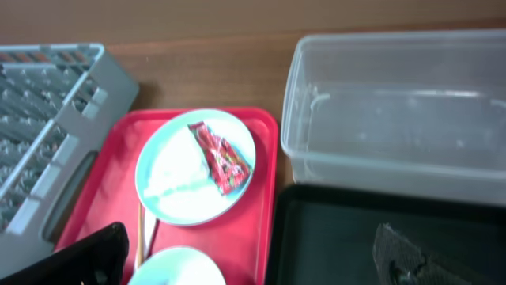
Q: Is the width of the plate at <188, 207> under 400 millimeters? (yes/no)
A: yes
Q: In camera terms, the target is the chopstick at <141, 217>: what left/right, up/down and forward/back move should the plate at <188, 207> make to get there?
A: left: 69 millimeters, down: 16 millimeters, forward: 5 millimeters
